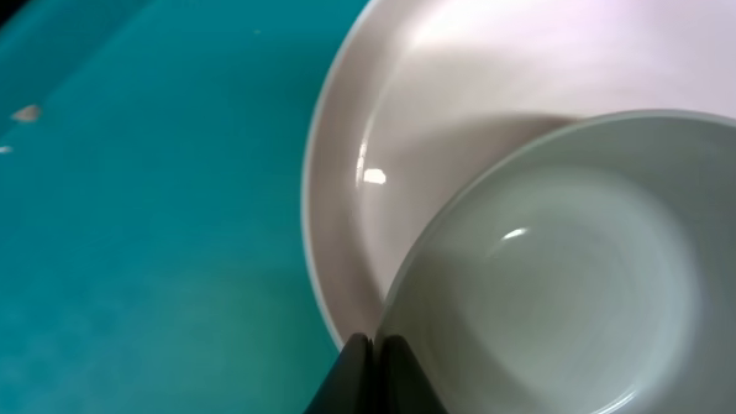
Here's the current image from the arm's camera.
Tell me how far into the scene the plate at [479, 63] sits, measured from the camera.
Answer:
13.0 cm.
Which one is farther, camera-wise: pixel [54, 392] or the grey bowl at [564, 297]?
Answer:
Pixel [54, 392].
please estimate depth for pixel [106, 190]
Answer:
14.6 cm.
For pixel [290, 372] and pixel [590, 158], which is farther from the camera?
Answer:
Pixel [290, 372].
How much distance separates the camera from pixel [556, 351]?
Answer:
13.3 cm.
